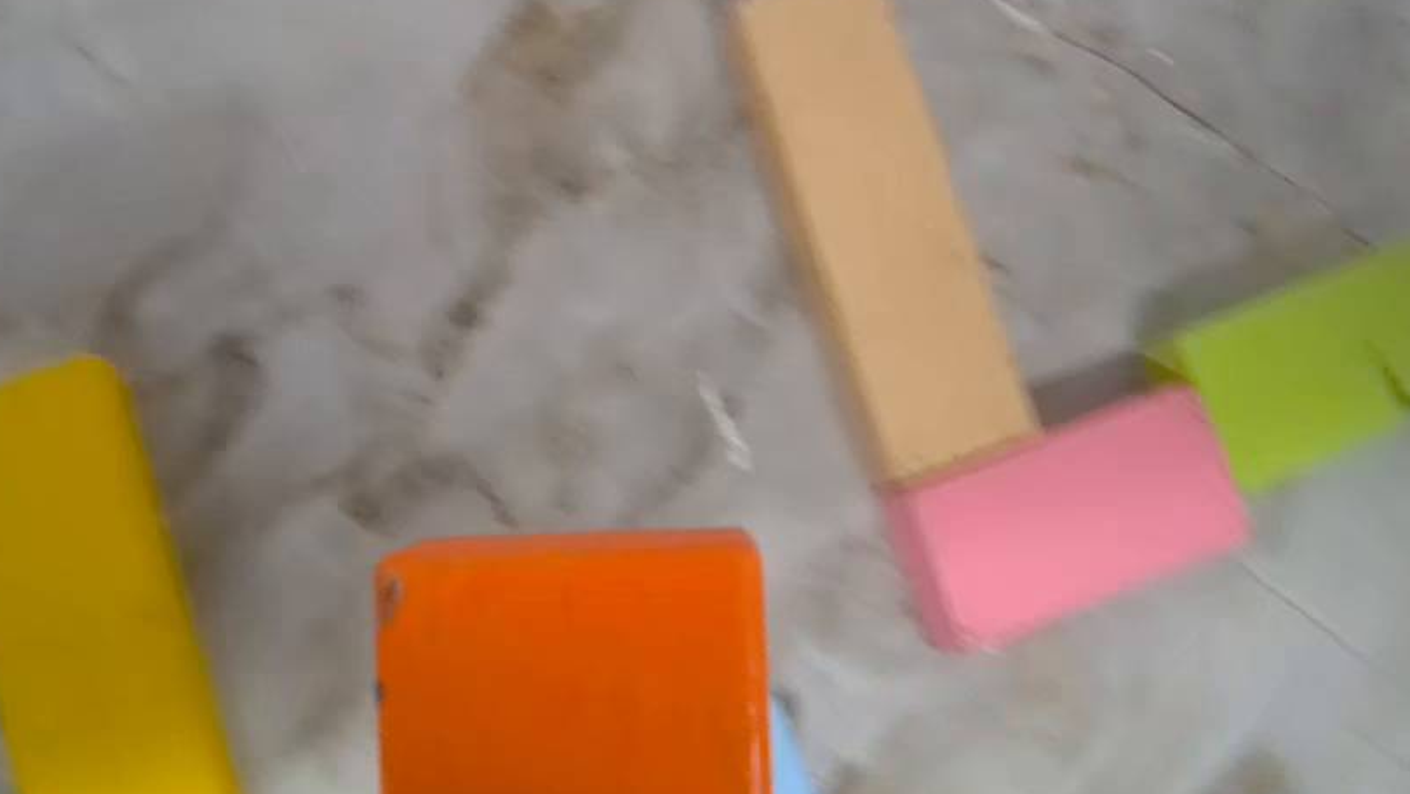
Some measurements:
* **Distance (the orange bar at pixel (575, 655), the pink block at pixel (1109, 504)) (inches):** 6
